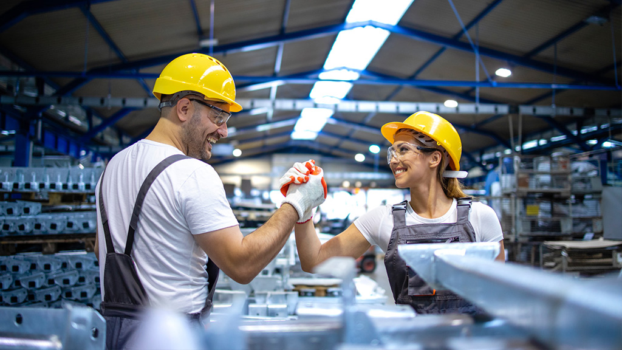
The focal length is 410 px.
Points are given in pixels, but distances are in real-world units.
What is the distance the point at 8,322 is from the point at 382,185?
29.1 meters

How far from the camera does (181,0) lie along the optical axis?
748 cm

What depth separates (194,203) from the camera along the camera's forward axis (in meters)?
1.62

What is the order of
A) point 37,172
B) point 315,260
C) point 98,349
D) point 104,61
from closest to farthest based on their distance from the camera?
1. point 98,349
2. point 315,260
3. point 37,172
4. point 104,61

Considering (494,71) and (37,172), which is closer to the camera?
(37,172)

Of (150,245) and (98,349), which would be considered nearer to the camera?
(98,349)

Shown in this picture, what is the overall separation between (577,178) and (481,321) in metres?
10.2

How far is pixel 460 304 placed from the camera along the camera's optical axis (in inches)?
82.2

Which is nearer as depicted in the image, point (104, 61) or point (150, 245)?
point (150, 245)

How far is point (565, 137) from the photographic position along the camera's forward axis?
563 inches

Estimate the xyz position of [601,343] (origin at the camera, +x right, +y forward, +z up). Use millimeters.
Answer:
(402, 570, -233)

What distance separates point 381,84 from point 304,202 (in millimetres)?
13070

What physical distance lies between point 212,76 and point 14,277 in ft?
15.4

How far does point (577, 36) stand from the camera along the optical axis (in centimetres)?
899

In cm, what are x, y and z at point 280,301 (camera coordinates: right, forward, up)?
(-35, 480, -147)

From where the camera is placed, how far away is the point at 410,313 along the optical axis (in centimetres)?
96

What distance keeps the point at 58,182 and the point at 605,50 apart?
1128 centimetres

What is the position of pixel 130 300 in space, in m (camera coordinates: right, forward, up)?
(-0.71, 1.62, -0.49)

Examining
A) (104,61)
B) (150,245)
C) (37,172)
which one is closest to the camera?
(150,245)

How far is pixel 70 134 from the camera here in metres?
12.9

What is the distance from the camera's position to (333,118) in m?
19.6

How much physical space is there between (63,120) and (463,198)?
12.6m

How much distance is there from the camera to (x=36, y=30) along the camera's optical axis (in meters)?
7.36
